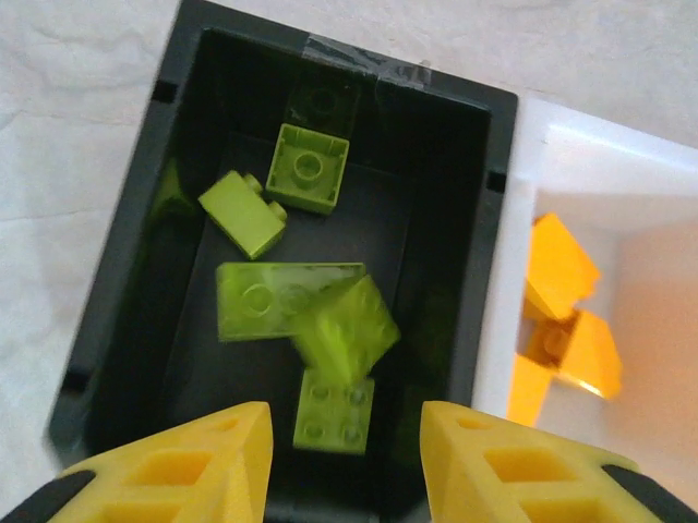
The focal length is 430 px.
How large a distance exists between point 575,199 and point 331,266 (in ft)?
0.39

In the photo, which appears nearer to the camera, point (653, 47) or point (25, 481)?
point (25, 481)

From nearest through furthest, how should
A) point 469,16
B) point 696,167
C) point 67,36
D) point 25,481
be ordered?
point 696,167 → point 25,481 → point 67,36 → point 469,16

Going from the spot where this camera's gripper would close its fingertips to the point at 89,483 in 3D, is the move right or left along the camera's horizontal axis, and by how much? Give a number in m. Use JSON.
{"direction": "left", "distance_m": 0.036}

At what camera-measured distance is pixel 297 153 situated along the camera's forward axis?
7.58 inches

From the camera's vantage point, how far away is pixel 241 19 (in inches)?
5.46

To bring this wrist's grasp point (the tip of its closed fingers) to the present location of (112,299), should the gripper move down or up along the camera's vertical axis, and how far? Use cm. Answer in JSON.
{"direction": "up", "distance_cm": 2.5}

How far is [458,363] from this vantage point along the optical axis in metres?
0.14

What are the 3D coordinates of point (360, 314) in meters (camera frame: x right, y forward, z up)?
(0.007, 0.170, -0.020)

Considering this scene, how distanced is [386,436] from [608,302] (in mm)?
146

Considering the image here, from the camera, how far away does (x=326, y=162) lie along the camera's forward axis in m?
0.20

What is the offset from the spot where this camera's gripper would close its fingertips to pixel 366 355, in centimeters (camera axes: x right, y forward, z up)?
(0.9, 7.7, -0.2)

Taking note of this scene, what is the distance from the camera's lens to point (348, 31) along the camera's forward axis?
0.752 feet

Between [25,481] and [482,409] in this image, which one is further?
[25,481]

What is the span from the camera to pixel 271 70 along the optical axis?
15.1cm

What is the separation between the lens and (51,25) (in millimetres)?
205

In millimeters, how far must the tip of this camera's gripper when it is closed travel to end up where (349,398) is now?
94

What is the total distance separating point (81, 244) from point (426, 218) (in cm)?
15.9

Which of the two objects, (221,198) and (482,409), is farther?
(221,198)

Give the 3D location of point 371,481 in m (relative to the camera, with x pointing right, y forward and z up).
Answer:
(0.012, 0.180, -0.093)

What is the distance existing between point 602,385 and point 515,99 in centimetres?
13.3

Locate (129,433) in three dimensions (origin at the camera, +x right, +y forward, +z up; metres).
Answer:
(-0.078, 0.156, -0.063)

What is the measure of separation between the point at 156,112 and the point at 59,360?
0.13m

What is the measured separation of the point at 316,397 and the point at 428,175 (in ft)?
0.37

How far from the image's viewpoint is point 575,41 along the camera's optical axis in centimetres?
25.2

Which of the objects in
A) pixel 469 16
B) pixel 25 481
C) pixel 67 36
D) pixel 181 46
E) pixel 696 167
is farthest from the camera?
pixel 469 16

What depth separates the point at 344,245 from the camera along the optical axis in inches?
8.34
